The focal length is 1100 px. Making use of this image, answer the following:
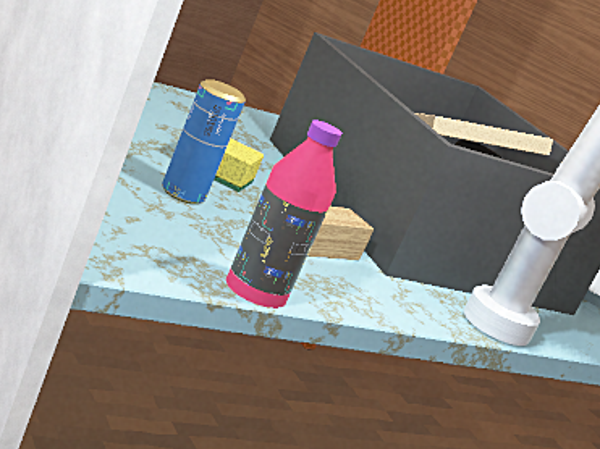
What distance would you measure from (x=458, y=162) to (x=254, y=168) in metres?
0.264

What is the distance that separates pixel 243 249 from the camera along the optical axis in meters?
1.065

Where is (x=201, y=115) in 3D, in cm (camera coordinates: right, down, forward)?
(-10.8, -11.9, 120.2)

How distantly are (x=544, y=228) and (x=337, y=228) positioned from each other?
0.227 m

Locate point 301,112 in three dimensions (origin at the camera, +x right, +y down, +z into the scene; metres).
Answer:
(0.002, -0.157, 1.540)

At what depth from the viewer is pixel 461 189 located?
4.151 ft

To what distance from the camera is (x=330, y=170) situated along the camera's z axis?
104.0cm

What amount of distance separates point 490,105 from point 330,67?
29.0 cm

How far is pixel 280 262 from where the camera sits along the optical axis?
1051mm

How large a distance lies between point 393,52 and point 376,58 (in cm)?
118.0

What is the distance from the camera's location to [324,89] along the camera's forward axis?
4.910 ft

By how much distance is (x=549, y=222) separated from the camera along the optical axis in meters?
1.191

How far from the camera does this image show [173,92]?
1.634 meters

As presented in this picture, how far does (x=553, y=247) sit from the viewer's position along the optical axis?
47.69 inches
